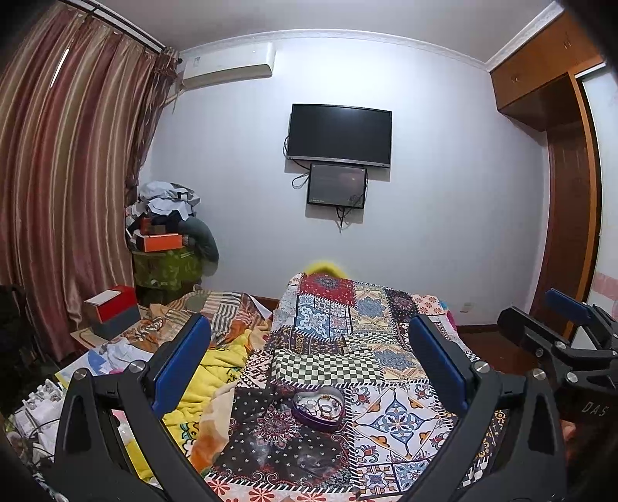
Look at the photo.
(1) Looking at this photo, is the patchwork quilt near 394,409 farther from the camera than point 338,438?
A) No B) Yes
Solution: B)
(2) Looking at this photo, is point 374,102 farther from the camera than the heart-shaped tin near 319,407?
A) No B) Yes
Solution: B)
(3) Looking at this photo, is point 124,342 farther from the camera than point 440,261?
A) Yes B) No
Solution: B)
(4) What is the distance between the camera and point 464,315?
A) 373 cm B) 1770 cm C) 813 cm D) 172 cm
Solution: D)
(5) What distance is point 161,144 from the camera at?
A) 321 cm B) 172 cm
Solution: B)
